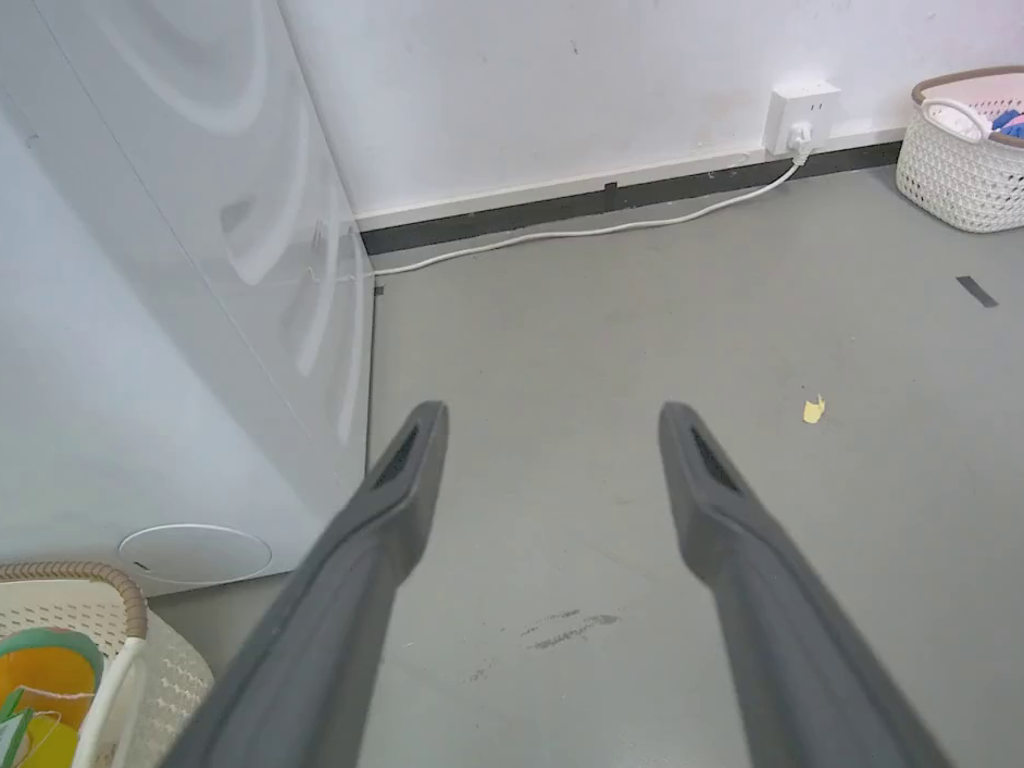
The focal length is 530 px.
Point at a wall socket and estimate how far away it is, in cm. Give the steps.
Location: (804, 101)
Edges: (766, 117), (838, 117)
Size in pixels = 838 - 766 = 72 px
True size ≈ 11.3 cm
Depth = focal length · true size / size in pixels = 530 · 11.3 / 72 = 83.2 cm
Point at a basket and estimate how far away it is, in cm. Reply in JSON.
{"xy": [993, 181], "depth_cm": 71.7}
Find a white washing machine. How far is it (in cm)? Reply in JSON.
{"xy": [109, 284], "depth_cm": 24.7}
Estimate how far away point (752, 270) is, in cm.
76.7
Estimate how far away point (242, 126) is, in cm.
42.0
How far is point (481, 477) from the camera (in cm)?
57.8
